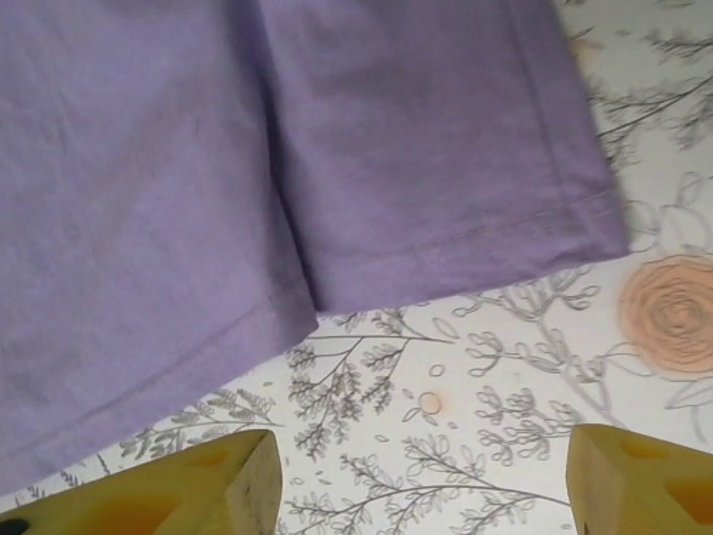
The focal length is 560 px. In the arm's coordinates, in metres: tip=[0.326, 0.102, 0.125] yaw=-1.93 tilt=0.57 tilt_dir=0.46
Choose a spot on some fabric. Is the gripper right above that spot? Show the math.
Fabric: at (246, 115)
Where the gripper would land: (555, 324)
Error right in the image: about -0.127 m
Error up in the image: about 0.080 m
Image right, in the arm's axes = (cos(yaw), sin(yaw)) = (cos(-1.93), sin(-1.93)) = (-0.352, -0.936)
Image up, in the arm's axes = (-sin(yaw), cos(yaw)) = (0.936, -0.352)
Move = error right * image right + error up * image up = -0.127 * (-0.352, -0.936) + 0.080 * (0.936, -0.352) = (0.120, 0.091) m
Goal = tip + move = (0.326, 0.102) + (0.120, 0.091) = (0.446, 0.193) m
Length of the move = sqrt(0.120^2 + 0.091^2) = 0.151 m
Lined up (within 0.02 m)? 0.151 >= 0.02, so no
